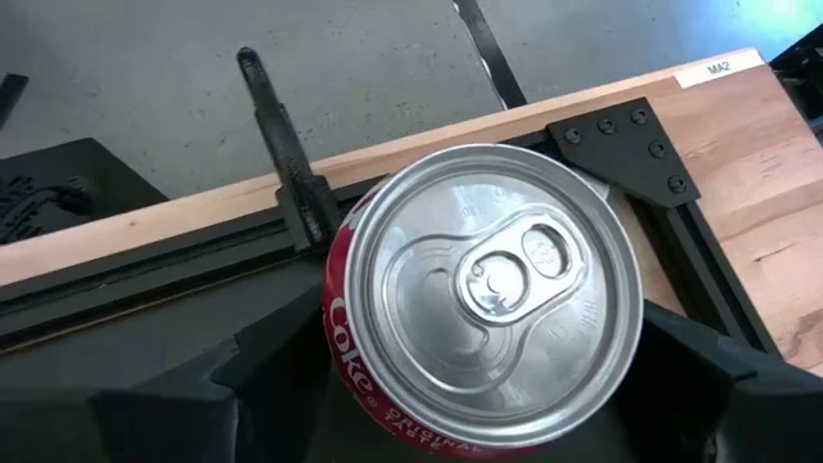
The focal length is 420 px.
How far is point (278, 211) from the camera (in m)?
0.178
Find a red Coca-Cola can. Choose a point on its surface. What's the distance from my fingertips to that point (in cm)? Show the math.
Where the fingertips would meet: at (456, 306), depth ≈ 10.9 cm
Red Coca-Cola can: at (484, 300), depth ≈ 7.3 cm
Forward = object depth - fingertip depth = 7.3 - 10.9 = -3.6 cm
Right of the fingertips ≈ 0.1 cm
Down from the fingertips ≈ -0.7 cm
Straight-line distance = sqrt(forward^2 + right^2 + down^2) = sqrt((-3.6)^2 + 0.1^2 + (-0.7)^2) = 3.7 cm
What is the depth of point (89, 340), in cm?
17.2
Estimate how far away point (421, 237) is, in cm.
7.7
